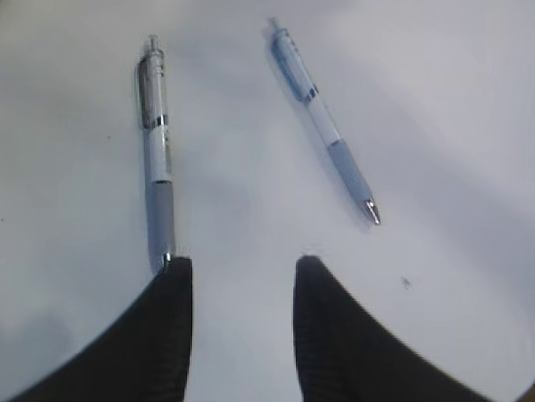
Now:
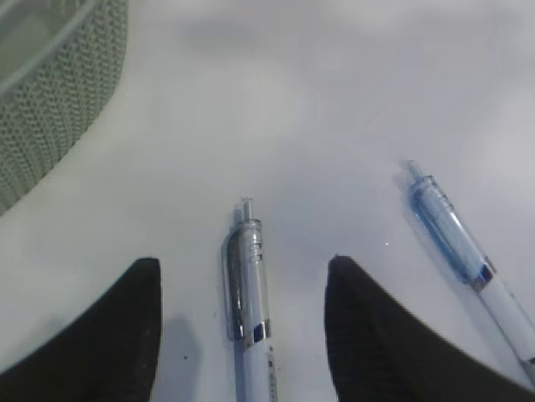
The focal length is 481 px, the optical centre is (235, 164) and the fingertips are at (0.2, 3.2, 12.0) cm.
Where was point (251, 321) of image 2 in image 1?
[154, 115]
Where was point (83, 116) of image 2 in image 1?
out of view
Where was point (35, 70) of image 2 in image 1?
out of view
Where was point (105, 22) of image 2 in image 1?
out of view
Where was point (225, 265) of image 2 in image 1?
[137, 80]
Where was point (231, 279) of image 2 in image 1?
[141, 90]
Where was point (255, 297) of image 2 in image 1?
[157, 100]
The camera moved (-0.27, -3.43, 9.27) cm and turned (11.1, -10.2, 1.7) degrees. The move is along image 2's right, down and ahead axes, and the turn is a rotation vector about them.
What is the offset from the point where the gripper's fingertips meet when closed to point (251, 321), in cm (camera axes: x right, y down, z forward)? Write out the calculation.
In image 1: (154, 115)
Lens distortion: small
Without the rotation = (154, 115) rotated by (-11.1, 10.2, -1.7) degrees = (241, 210)
Parallax in y = 210 - 321 = -111 px
Pixels from centre = 210 - 164 = 46 px
Depth = (focal length * move down - pixels from centre * move ahead) / parallax = (481 * (-3.43) - 46 * 9.27) / (-111) = (-1649.83 - 426.42) / (-111) = -2076.25 / (-111) = 18.7 cm
Right of the camera = (x - centre x) * depth / focal length = (251 - 235) * 18.7 / 481 = 0.6 cm
Down from the camera = (y - centre y) * depth / focal length = (321 - 164) * 18.7 / 481 = 6.1 cm
From the fingertips = (right, down, depth) - fingertips = (0.6, 6.1, 18.7) - (0.2, 3.2, 12.0) = (0.4, 2.9, 6.7) cm
If I closed now, would that point be between the fingertips? no
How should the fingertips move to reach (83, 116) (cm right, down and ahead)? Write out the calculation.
In image 1: out of view, so can't triangulate
Depth ~ 21.4 cm
Right of the camera = (x - centre x) * depth / focal length = (83 - 235) * 21.4 / 481 = -6.8 cm
Down from the camera = (y - centre y) * depth / focal length = (116 - 164) * 21.4 / 481 = -2.1 cm
From the fingertips = (right, down, depth) - fingertips = (-6.8, -2.1, 21.4) - (0.2, 3.2, 12.0) = (-7.0, -5.3, 9.4) cm
If I closed now, would that point be between the fingertips? no
